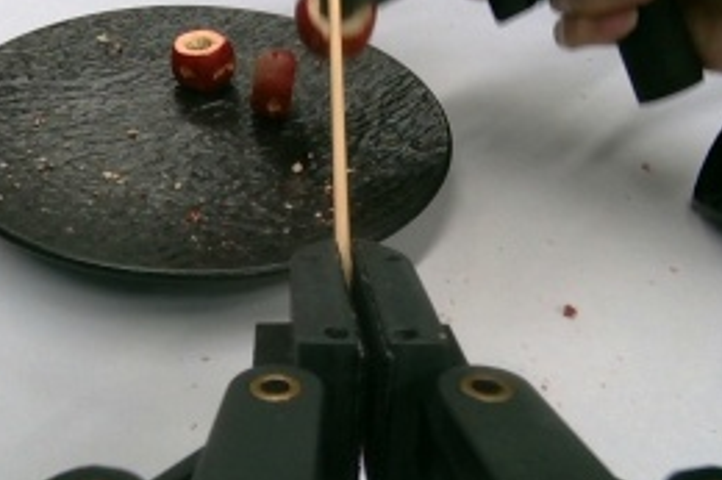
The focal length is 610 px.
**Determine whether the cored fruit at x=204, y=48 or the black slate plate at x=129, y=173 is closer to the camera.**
The black slate plate.

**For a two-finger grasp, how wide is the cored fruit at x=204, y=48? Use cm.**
About 2.8 cm.

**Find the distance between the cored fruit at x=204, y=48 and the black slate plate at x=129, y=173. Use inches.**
About 3.3 in.

